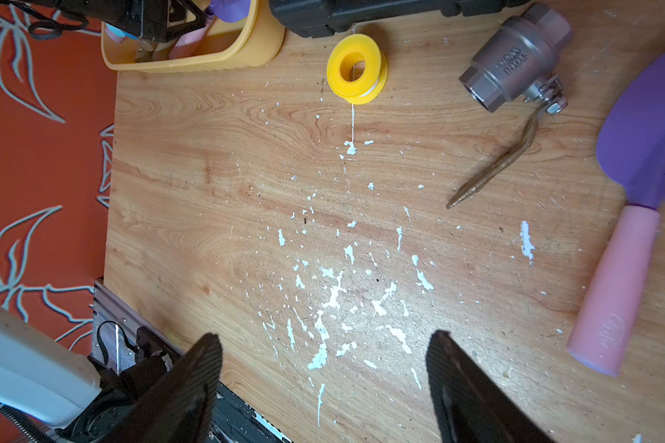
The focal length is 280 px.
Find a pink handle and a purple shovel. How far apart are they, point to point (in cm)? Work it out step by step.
Pink handle: at (604, 321), depth ≈ 17.6 cm
Purple shovel: at (640, 146), depth ≈ 18.9 cm
Offset in the image plane ≈ 11.2 cm
Depth offset = 18.9 - 17.6 = 1.3 cm
Straight-line distance = √(offset in the image plane² + depth offset²) = √(11.2² + 1.3²) = 11.3 cm
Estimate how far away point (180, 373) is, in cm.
7.5
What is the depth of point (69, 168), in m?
0.581
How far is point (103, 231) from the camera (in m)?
0.651
